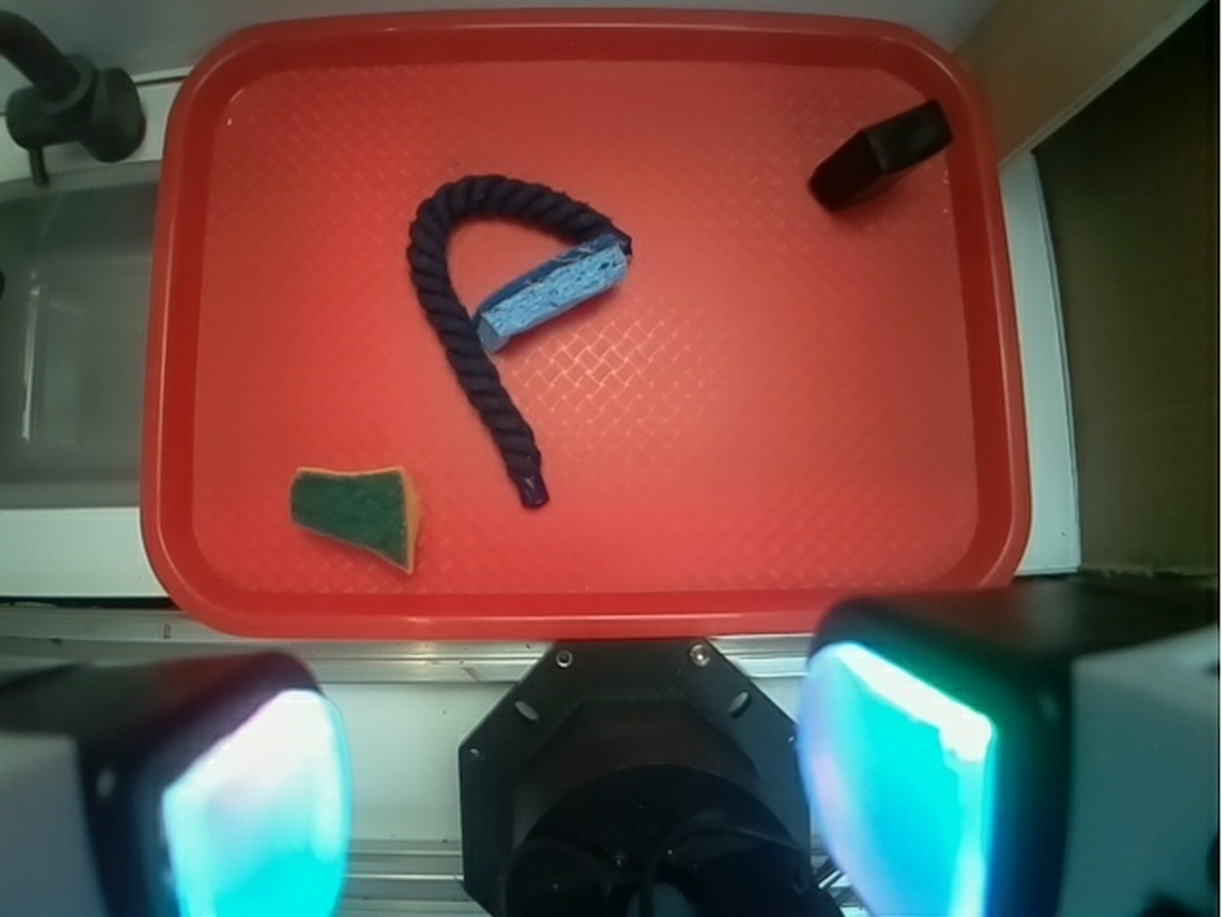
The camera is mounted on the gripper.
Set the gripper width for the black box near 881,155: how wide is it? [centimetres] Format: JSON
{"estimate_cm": 2.4}
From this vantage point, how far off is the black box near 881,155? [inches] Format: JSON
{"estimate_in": 10.2}
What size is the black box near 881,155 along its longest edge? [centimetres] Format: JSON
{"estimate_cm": 6.4}
